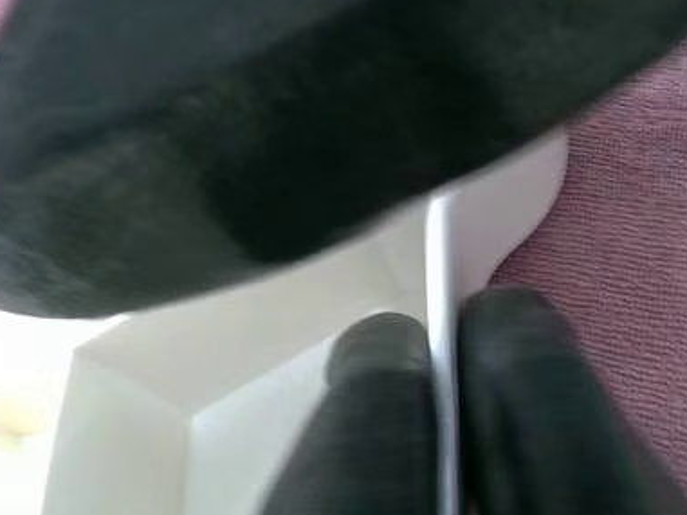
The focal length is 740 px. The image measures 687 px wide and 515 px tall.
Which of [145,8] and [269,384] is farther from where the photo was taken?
[269,384]

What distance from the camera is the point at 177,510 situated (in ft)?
0.560

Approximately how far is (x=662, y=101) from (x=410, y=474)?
10.6cm

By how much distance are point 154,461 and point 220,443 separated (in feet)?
0.051

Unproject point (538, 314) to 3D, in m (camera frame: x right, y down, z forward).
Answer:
(0.025, 0.007, 0.092)

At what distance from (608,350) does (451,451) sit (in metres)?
0.062

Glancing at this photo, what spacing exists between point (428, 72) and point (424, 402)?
40 millimetres

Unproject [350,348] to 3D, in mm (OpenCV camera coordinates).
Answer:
(1, 10, 83)

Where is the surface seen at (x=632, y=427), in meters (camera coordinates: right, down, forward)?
(0.030, 0.017, 0.073)

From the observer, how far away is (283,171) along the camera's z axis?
0.042m

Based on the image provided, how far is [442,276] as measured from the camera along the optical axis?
10.4 cm

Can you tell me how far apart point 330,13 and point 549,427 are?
43 millimetres

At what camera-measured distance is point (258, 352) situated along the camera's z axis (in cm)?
16.5

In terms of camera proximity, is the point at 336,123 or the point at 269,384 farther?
the point at 269,384

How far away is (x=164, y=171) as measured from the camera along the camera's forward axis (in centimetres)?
4.4

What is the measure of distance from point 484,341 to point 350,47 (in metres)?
0.049

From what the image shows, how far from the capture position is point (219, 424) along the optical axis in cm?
17.5

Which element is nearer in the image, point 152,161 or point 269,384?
point 152,161

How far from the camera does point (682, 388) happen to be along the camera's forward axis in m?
0.113

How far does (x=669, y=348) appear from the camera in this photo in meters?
0.117

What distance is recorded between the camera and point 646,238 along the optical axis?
0.416 feet
